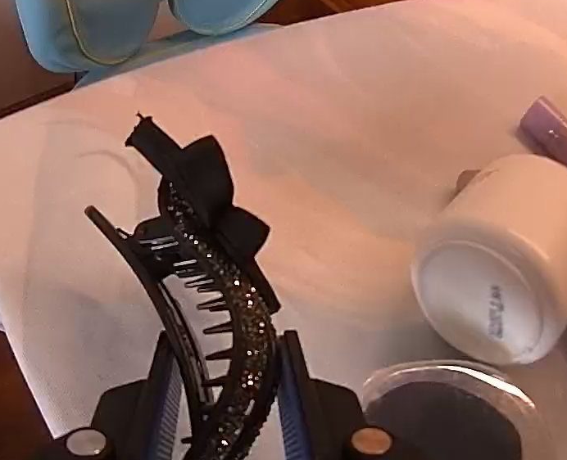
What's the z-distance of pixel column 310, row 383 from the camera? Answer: 9.6 cm
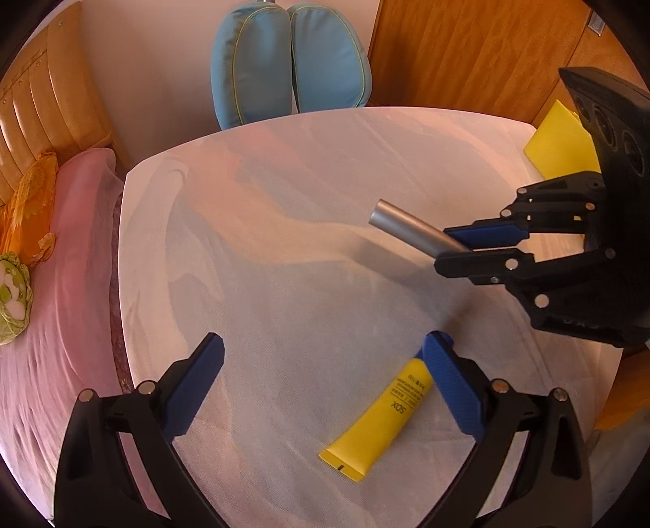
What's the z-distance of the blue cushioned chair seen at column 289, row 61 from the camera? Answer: 45.2 cm
